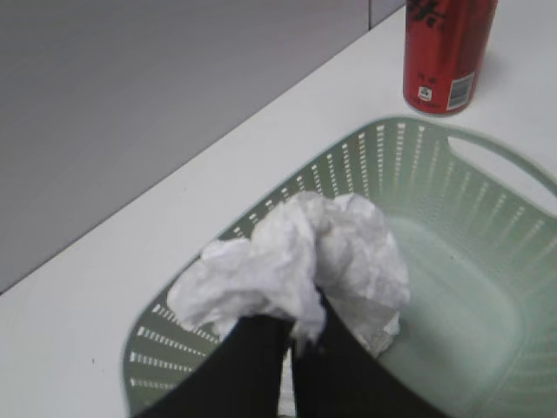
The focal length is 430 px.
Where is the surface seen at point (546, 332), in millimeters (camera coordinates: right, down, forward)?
(157, 81, 253)

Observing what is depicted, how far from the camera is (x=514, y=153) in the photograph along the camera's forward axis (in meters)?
0.33

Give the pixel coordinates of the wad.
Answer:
(296, 262)

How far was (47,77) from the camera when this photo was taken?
27.2cm

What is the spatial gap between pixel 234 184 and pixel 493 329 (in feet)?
0.68

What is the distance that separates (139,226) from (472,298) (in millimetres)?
247

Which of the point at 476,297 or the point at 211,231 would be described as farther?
the point at 211,231

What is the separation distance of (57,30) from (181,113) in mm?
106

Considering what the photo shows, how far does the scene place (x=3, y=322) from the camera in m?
0.32

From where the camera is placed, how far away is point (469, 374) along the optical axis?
0.25 meters

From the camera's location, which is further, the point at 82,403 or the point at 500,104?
the point at 500,104

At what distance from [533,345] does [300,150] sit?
210 millimetres

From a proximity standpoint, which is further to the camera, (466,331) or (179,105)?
(179,105)

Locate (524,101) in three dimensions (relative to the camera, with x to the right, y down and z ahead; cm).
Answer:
(20.2, -7.7, 35.5)

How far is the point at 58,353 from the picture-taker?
29.9cm

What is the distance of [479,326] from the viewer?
264 millimetres

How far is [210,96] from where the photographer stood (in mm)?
353

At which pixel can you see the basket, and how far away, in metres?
[452, 288], 0.277 metres

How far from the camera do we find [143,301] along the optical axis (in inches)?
12.29
